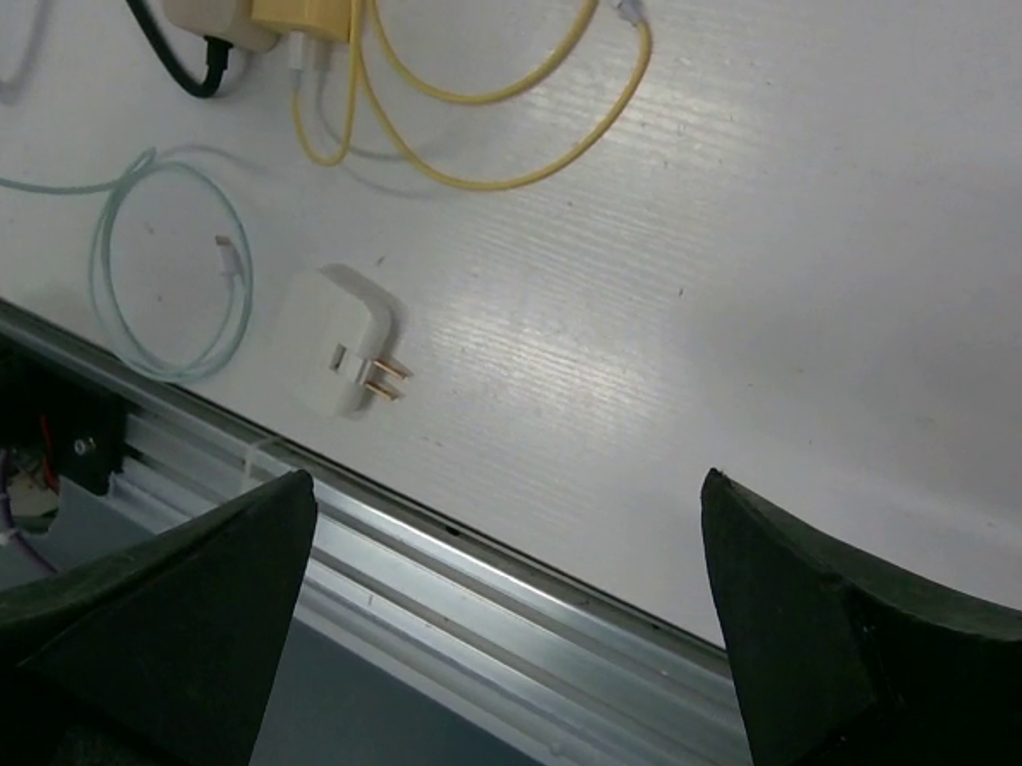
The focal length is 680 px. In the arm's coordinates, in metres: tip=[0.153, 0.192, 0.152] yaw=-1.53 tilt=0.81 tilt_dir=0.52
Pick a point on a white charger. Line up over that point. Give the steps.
White charger: at (333, 329)
Going straight down, the gripper lands at: (672, 395)
Offset right in the image ≈ -0.161 m
Offset up in the image ≈ 0.025 m
Image right, in the arm's axes = (cos(yaw), sin(yaw)) = (cos(-1.53), sin(-1.53)) = (0.041, -0.999)
Image up, in the arm's axes = (-sin(yaw), cos(yaw)) = (0.999, 0.041)
Move = offset right · image right + offset up · image up = -0.161 · (0.041, -0.999) + 0.025 · (0.999, 0.041) = (0.018, 0.162) m
Goal = tip + move = (0.153, 0.192) + (0.018, 0.162) = (0.171, 0.354) m
Distance to move = √(0.018² + 0.162²) = 0.163 m
Lined up to begin with (within 0.02 m)? 0.163 ≥ 0.02, so no
